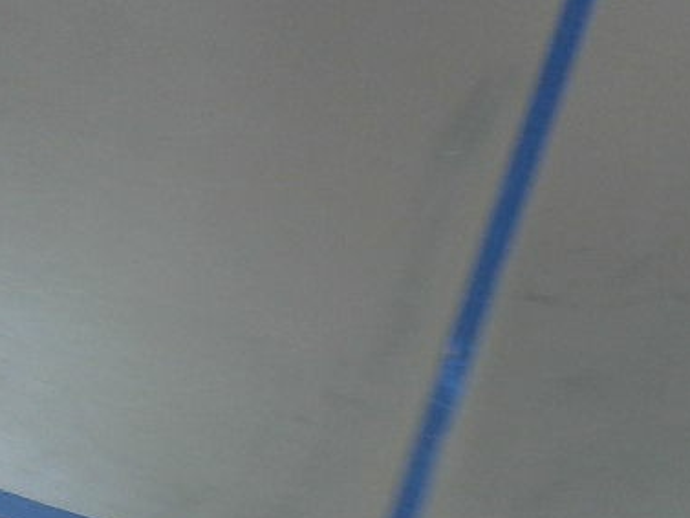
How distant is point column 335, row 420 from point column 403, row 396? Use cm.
2.4
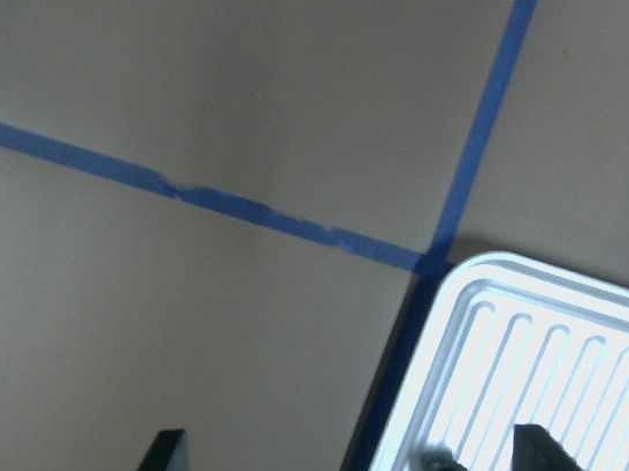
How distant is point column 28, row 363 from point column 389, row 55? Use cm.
21.9
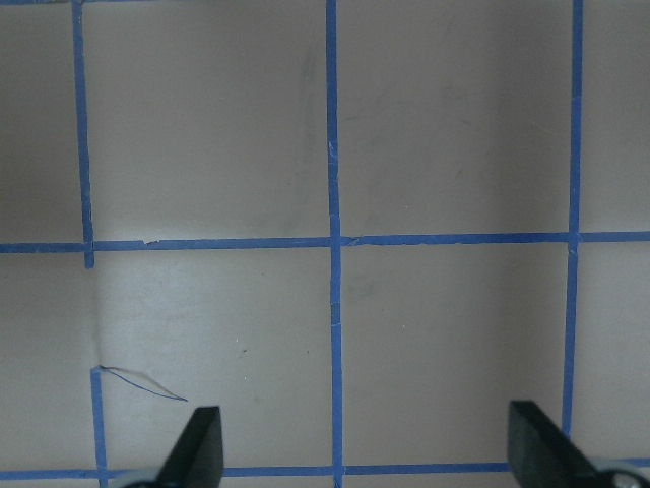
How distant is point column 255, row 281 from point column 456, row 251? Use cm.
20.4
